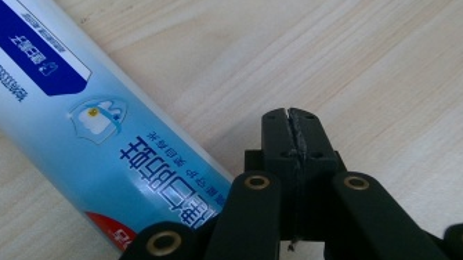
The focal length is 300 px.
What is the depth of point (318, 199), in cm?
7.8
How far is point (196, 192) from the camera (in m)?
0.08
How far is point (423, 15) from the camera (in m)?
0.15
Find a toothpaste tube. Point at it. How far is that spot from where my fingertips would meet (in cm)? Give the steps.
Where the fingertips would meet: pixel (288, 130), depth ≈ 11.2 cm
Toothpaste tube: pixel (133, 173), depth ≈ 9.2 cm
Forward = object depth − fingertip depth = 9.2 − 11.2 = -2.0 cm
Right of the fingertips ≈ -5.0 cm
Down from the fingertips ≈ 1.2 cm
Total distance = √(forward² + right² + down²) = √((-2.0)² + (-5.0)² + 1.2²) = 5.5 cm
